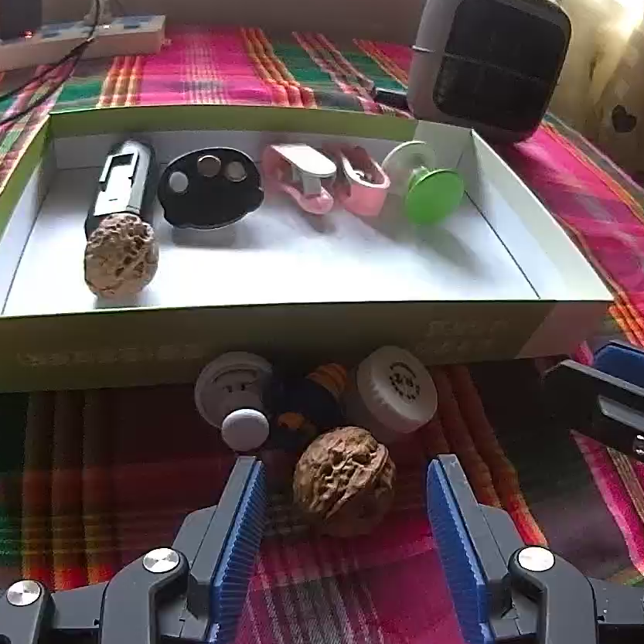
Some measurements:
the walnut at (x=344, y=475) physical width = 2.7 cm.
the walnut at (x=344, y=475) camera distance = 11.8 cm.
direct distance the walnut at (x=344, y=475)–the plaid cloth at (x=356, y=643) = 4.7 cm.
the plaid cloth depth (from camera) = 10.9 cm.
